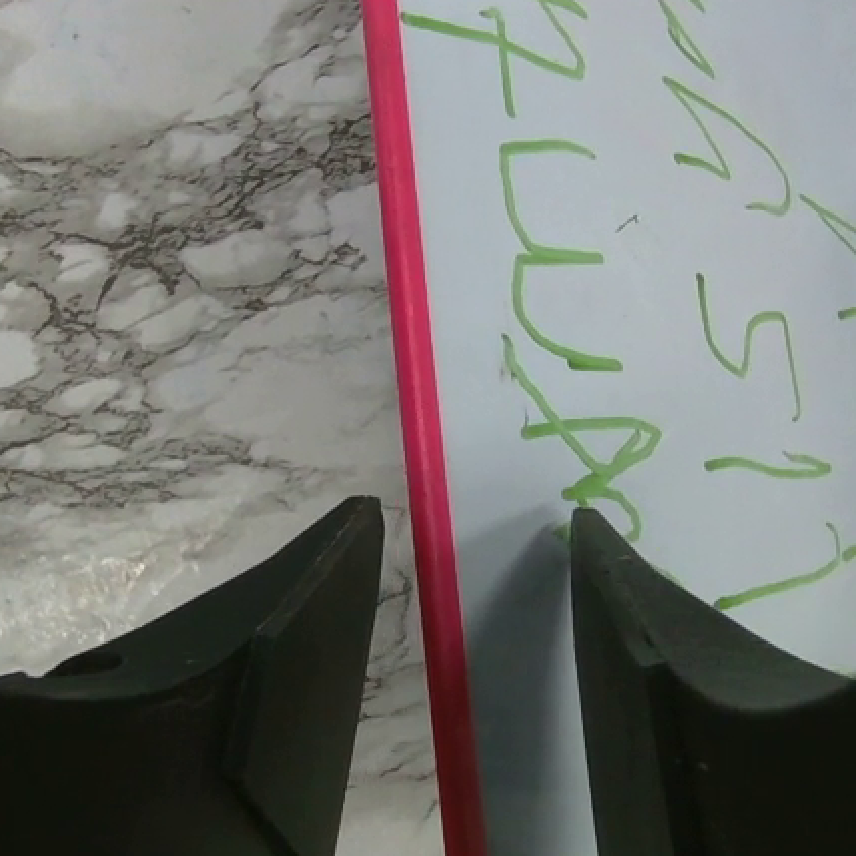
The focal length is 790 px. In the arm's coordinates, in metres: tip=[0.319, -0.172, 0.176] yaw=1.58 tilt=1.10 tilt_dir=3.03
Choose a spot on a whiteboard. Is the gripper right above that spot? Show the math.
Whiteboard: at (670, 317)
Spot straight below the gripper: (466, 527)
Offset right in the picture ≈ 0.054 m
Offset up in the picture ≈ 0.054 m
Picture right, in the arm's axes = (cos(yaw), sin(yaw)) = (cos(1.58), sin(1.58)) = (-0.009, 1.000)
Picture up, in the arm's axes = (-sin(yaw), cos(yaw)) = (-1.000, -0.009)
Move = offset right · picture right + offset up · picture up = 0.054 · (-0.009, 1.000) + 0.054 · (-1.000, -0.009) = (-0.054, 0.054) m
Target = tip + move = (0.319, -0.172) + (-0.054, 0.054) = (0.265, -0.118) m
Length of the move = √((-0.054)² + 0.054²) = 0.076 m
Lined up (within 0.02 m)? 0.076 ≥ 0.02, so no
